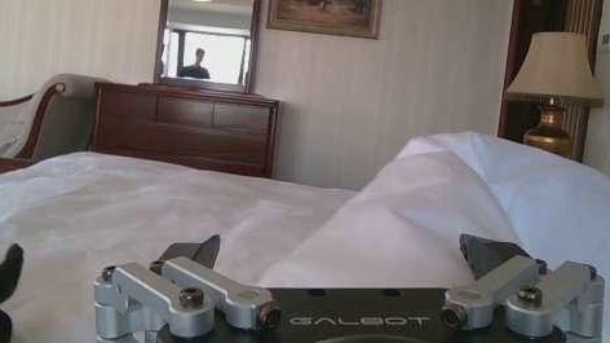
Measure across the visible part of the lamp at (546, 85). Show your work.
Physical span ≈ 31.7 cm
Endpoints: (518, 71), (584, 104)
Span in the image = √((584 - 518)² + (104 - 71)²) = 74 px
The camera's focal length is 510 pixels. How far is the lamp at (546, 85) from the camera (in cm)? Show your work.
Depth = focal length · physical span / span in the image = 510 · 31.7 / 74 = 218.5 cm
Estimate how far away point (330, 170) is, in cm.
363.9
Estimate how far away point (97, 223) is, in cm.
91.0
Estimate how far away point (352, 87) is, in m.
3.618
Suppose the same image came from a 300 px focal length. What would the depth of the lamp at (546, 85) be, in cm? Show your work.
Depth = focal length · physical span / span in the image = 300 · 31.7 / 74 = 128.5 cm
